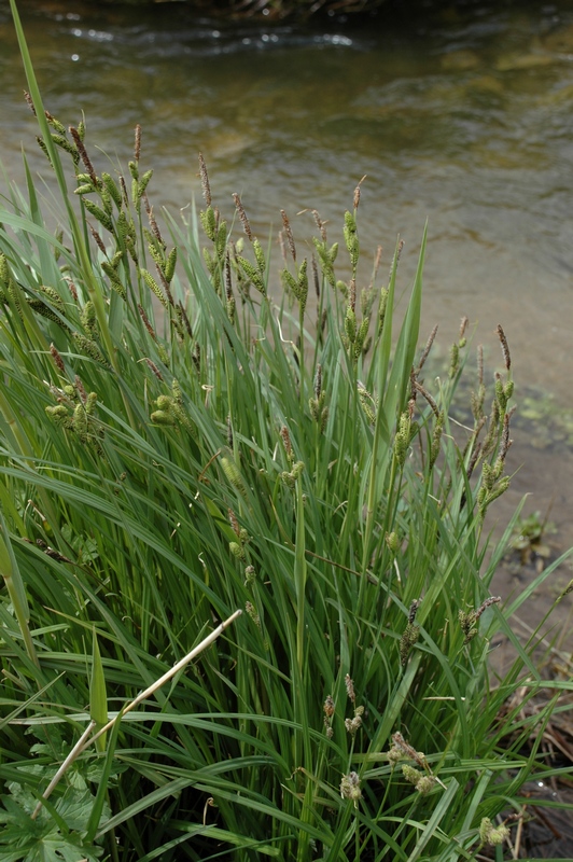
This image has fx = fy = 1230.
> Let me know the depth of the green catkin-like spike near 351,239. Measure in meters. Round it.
The camera is 1.12 meters from the green catkin-like spike near 351,239.
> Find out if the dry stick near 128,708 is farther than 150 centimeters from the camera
No.
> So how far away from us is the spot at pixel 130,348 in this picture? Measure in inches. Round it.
It's roughly 53 inches from the lens.
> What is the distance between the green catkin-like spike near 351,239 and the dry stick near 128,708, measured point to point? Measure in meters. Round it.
Straight line: 0.46 meters.
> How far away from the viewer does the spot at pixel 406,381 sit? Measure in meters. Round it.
Somewhere near 1.22 meters.
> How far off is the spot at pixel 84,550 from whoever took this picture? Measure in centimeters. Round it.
Its depth is about 134 centimeters.
